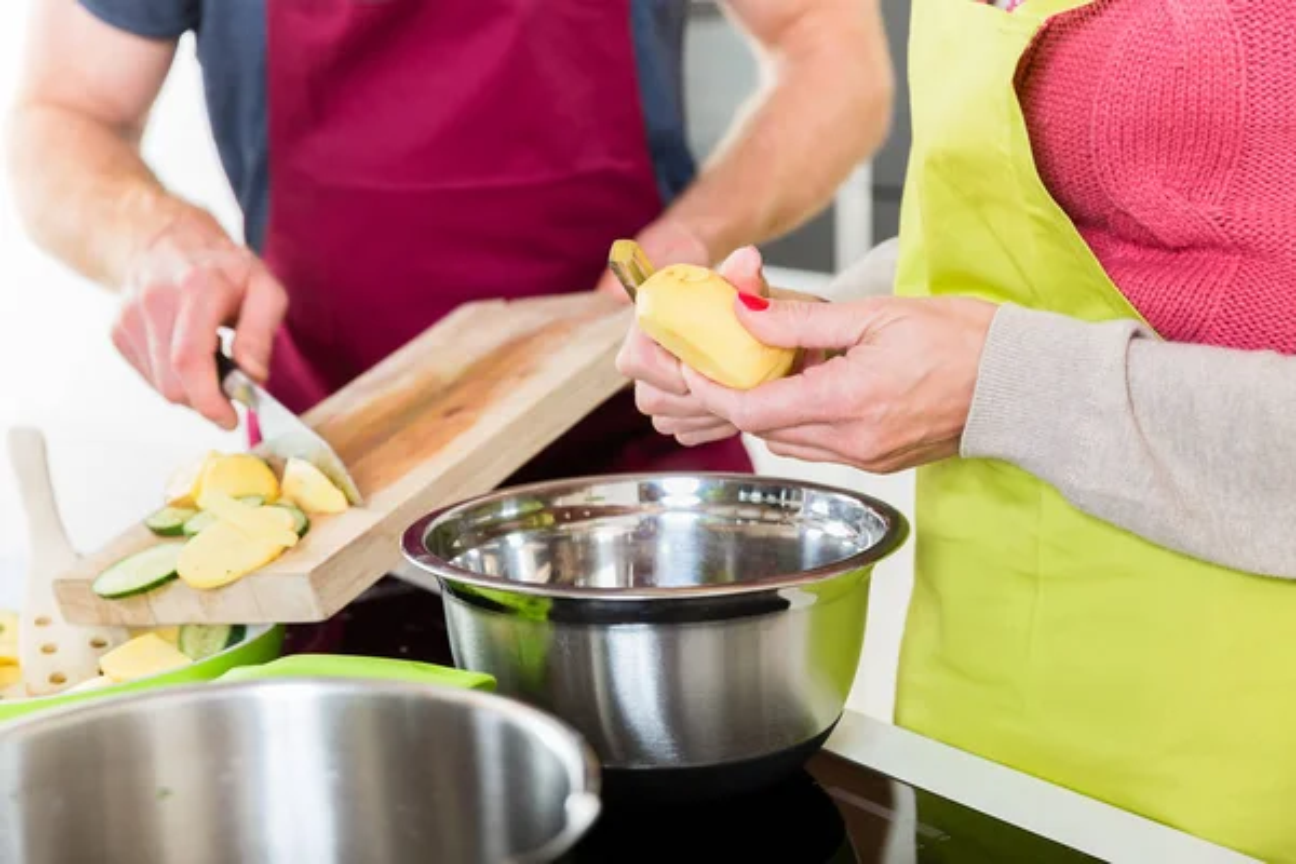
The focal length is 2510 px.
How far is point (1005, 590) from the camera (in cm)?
129.8
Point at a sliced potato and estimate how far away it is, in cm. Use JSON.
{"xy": [223, 556], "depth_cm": 128.3}
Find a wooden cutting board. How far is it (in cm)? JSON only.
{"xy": [400, 459], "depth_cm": 142.4}
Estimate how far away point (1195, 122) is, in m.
1.174
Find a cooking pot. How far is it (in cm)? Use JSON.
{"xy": [666, 616], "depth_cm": 105.9}
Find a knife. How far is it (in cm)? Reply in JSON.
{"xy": [284, 428], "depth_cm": 141.8}
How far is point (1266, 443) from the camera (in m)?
1.129
